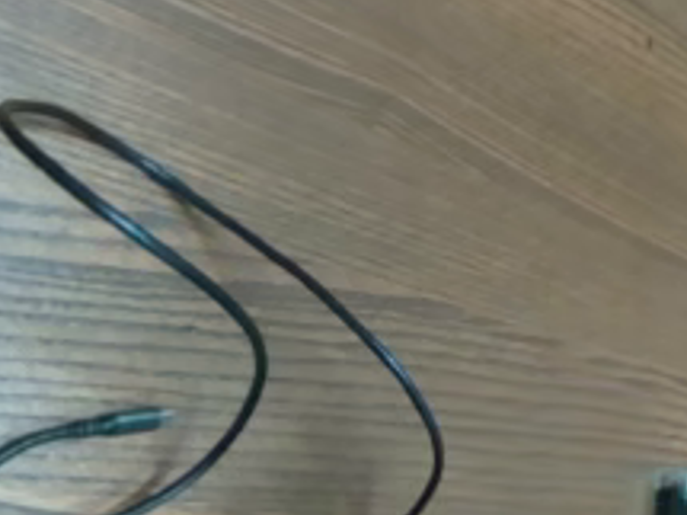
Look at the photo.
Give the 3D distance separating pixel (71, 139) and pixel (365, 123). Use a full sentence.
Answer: A string stretched from pixel (71, 139) to pixel (365, 123) would measure 6.4 inches.
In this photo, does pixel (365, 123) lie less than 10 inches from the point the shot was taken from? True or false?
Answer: False.
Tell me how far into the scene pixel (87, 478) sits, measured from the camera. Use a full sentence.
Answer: Relative to the camera, pixel (87, 478) sits at a depth of 16.3 inches.
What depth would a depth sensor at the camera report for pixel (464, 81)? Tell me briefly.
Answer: The photo places pixel (464, 81) at a depth of 23.5 inches.
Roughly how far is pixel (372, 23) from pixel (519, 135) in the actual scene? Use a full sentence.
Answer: Pixel (519, 135) lies at a distance from pixel (372, 23) of about 4.8 inches.
